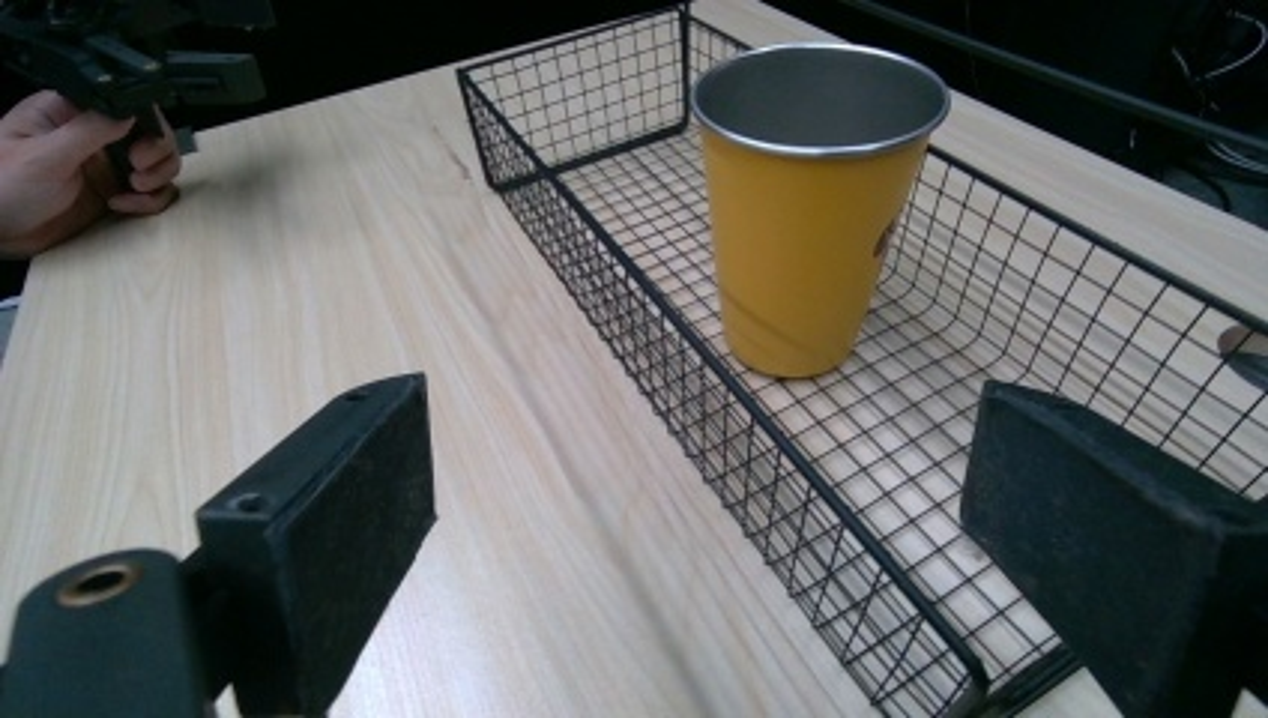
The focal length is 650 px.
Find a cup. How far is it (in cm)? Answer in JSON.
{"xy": [808, 210], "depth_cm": 21.0}
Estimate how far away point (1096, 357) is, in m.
0.278
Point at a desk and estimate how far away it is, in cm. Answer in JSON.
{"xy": [336, 297], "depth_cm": 35.0}
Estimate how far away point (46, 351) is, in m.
0.337
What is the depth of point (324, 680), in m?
0.067
